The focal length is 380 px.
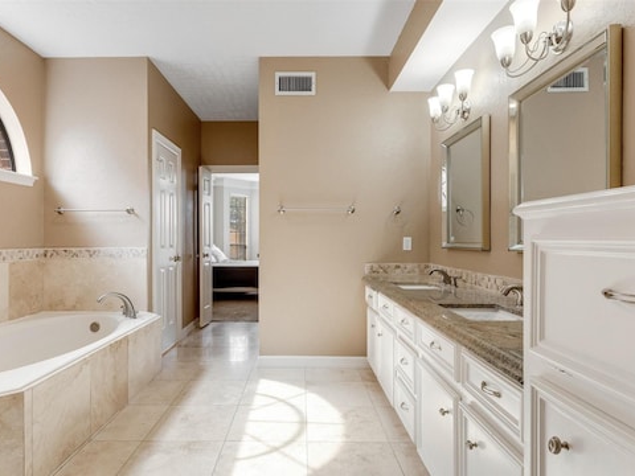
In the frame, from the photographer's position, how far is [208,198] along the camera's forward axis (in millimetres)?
5251

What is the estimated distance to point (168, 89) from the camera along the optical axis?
3878 mm

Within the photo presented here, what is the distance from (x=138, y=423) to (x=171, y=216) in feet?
7.29

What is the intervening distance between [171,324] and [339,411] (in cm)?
221

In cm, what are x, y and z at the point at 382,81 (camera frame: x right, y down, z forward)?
(58, -142, 348)

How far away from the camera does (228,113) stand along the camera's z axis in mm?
4833

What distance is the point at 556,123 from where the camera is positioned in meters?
1.77

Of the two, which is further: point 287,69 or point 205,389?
point 287,69

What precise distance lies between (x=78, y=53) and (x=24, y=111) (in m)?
0.71

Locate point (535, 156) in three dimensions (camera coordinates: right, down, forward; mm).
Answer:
(1048, -395, 1931)

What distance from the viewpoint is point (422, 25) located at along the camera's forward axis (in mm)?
2530

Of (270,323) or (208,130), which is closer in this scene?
(270,323)

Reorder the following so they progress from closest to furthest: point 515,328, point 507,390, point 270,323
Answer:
point 507,390 → point 515,328 → point 270,323

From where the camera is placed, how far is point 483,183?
95.0 inches

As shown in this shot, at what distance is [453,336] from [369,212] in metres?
2.13

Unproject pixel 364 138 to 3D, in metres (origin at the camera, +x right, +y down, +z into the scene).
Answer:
(0.41, -0.91, 3.48)

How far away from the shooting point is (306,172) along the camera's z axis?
343 centimetres

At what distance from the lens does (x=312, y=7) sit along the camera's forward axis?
2.73m

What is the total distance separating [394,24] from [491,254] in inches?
74.8

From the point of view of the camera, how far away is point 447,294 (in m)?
2.39

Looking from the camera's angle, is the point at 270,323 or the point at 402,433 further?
the point at 270,323

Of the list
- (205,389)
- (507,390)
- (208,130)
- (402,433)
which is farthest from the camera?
(208,130)

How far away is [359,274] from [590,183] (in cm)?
211
